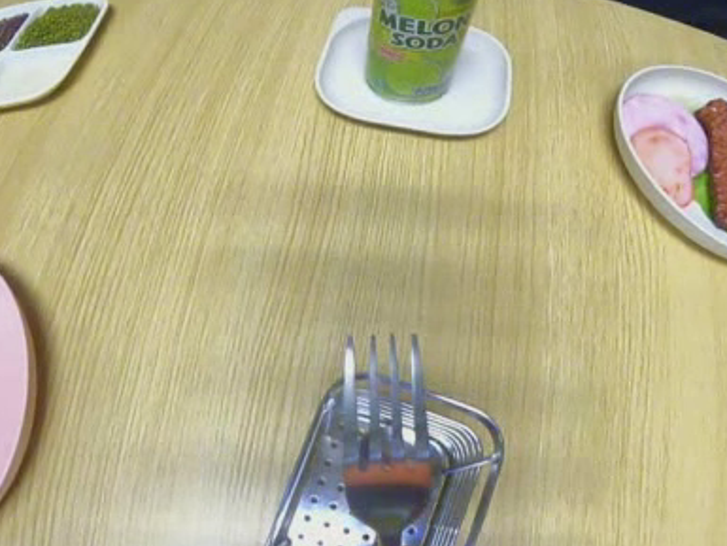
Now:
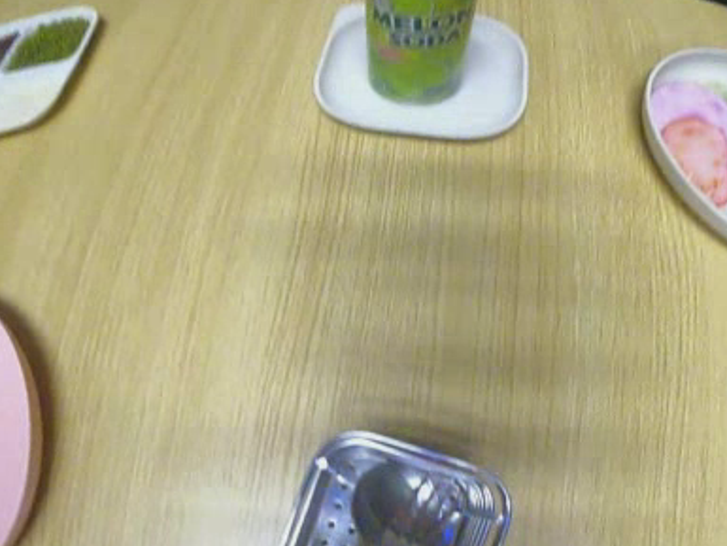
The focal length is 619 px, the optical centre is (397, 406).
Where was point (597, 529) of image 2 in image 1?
[568, 496]
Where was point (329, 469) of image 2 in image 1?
[318, 434]
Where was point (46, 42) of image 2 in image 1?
[55, 24]
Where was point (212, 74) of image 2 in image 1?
[217, 65]
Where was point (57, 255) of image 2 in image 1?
[59, 223]
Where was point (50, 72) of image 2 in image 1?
[58, 52]
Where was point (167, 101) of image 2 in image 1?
[172, 87]
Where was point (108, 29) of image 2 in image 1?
[117, 15]
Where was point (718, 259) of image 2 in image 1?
[678, 254]
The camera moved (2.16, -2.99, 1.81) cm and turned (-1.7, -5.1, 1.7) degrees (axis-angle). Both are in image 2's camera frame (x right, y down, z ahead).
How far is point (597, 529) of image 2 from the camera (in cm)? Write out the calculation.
In image 1: (568, 496)
Lens distortion: too large to triangulate
Depth by eye ~ 30.3 cm
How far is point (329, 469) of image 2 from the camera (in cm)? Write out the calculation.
In image 1: (318, 434)
Lens distortion: too large to triangulate
Depth by eye ~ 29.5 cm
